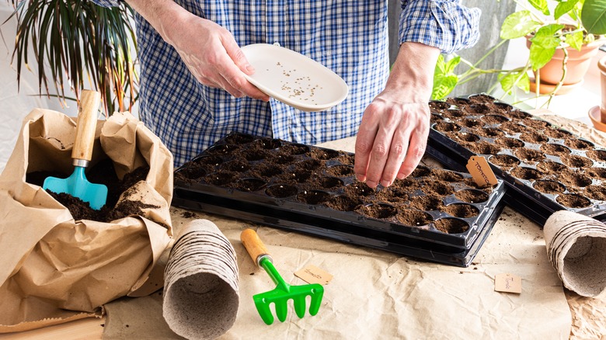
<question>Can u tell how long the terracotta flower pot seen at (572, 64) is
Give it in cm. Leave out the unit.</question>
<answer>19</answer>
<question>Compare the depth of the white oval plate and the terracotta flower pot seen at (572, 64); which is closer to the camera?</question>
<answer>white oval plate</answer>
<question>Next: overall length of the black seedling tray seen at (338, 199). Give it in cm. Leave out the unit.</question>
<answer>46</answer>
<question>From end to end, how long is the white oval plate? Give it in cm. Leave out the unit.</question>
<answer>17</answer>
